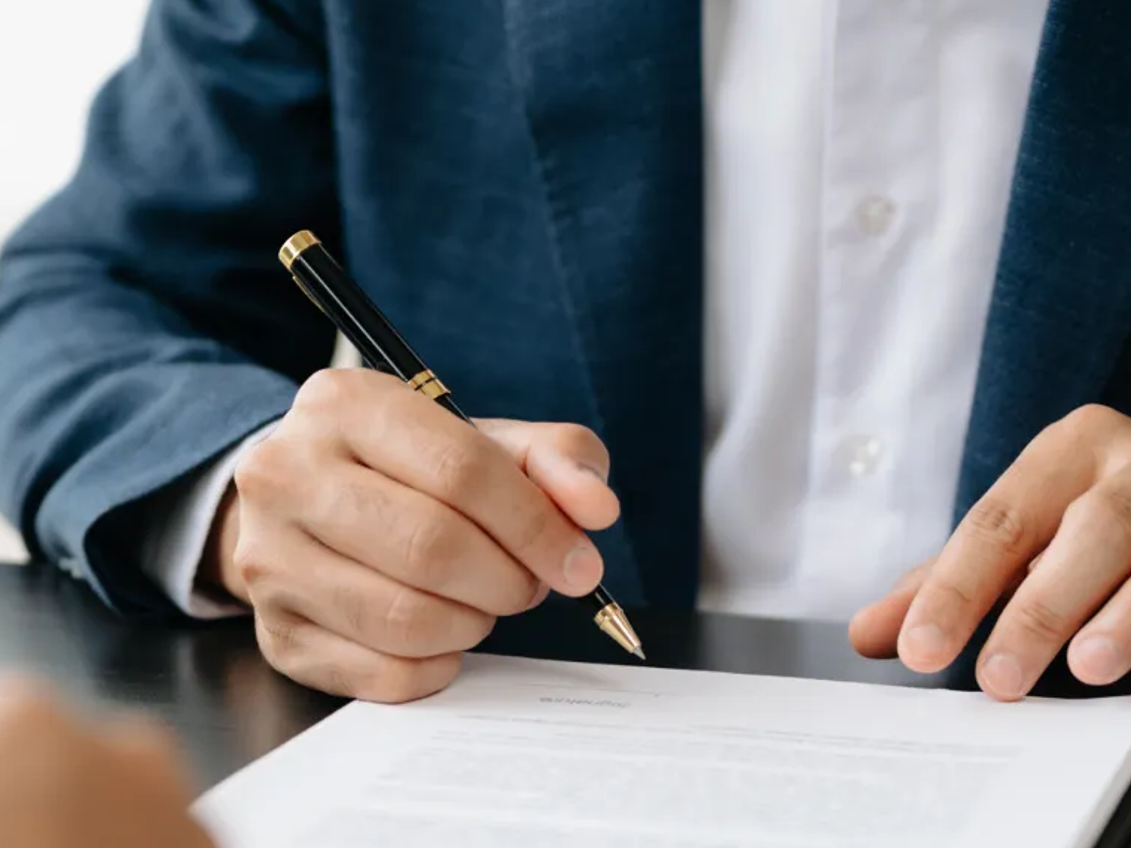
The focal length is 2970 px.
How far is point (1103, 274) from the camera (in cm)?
92.3
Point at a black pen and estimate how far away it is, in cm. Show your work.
Position in the image: (401, 365)
Endpoints: (289, 238), (642, 659)
Apparent size = √((642 − 289)² + (659 − 238)²) = 549 px
Real size ≈ 15.3 cm
Depth = focal length × real size / apparent size = 2970 × 15.3 / 549 = 82.8 cm
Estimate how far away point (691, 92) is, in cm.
96.2
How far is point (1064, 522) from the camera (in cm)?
77.8
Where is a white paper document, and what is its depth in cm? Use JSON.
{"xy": [701, 836], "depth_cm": 65.0}
